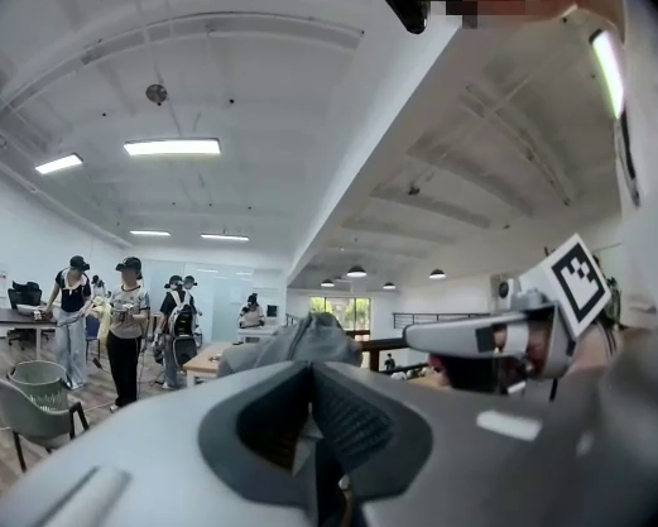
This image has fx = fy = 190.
**Question:** Find which of the point at (142, 204) and the point at (481, 282) lies farther from the camera. Reply in plain English.
**Answer:** the point at (481, 282)

**Question:** Which is further off, the point at (227, 229) or the point at (345, 291)? Reply in plain English.
**Answer:** the point at (345, 291)

**Question:** is the point at (431, 231) further away than 10 m from cam
**Answer:** no

**Question:** how far away is the point at (431, 231) from the point at (227, 229)
Reply in plain English.
**Answer:** Straight line: 6.54 m.

**Question:** From where this photo was taken, how far away is the point at (457, 219)? Reply in plain English.
**Answer:** Approximately 4.78 m.

**Question:** What's the distance from my viewpoint to the point at (433, 297)? Reply in plain English.
**Answer:** 6.86 m.

